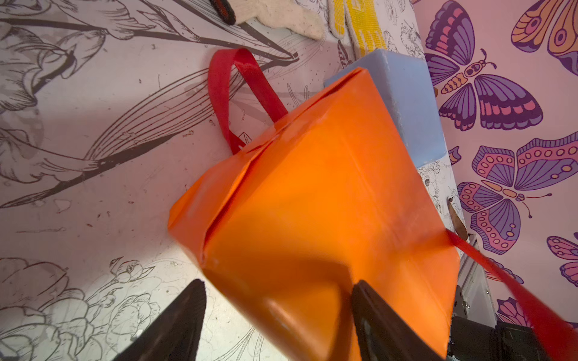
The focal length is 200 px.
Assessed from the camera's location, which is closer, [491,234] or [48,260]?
[48,260]

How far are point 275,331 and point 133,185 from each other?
133 mm

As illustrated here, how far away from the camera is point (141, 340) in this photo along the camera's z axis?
0.203ft

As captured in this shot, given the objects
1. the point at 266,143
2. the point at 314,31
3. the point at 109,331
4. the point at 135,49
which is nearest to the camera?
the point at 266,143

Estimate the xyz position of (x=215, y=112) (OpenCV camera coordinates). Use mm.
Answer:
(-59, -55, 185)

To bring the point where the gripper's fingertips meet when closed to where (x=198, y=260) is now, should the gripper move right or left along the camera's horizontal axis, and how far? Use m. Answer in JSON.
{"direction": "left", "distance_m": 0.026}

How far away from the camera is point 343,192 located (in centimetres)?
10.0

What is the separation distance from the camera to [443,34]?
0.518 metres

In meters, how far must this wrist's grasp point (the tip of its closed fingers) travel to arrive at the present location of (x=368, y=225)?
0.055

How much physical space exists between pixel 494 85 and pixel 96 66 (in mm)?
716

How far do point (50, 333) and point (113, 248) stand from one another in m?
0.048

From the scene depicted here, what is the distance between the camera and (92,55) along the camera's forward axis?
0.141 meters

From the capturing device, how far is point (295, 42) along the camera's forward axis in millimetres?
256

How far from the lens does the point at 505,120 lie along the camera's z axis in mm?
464

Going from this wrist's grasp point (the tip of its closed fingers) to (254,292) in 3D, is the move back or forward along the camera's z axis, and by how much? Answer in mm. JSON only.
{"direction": "back", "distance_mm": 26}

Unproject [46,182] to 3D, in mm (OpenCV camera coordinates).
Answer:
(-139, 3, 121)

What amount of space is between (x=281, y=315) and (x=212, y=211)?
0.142 feet

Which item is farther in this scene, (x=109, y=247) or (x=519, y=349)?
(x=519, y=349)

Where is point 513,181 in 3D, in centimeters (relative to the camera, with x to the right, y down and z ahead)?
(55.0, 1.0, 47.5)

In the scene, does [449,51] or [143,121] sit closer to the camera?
[143,121]

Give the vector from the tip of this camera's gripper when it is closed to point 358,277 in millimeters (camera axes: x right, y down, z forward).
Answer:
(38, -5, 2)

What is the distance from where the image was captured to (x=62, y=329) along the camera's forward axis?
0.116m

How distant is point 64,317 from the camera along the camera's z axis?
0.385ft

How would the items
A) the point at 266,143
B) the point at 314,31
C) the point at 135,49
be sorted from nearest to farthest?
1. the point at 266,143
2. the point at 135,49
3. the point at 314,31

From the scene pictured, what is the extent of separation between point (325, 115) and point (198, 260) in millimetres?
84

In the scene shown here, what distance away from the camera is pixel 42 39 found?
12.8 cm
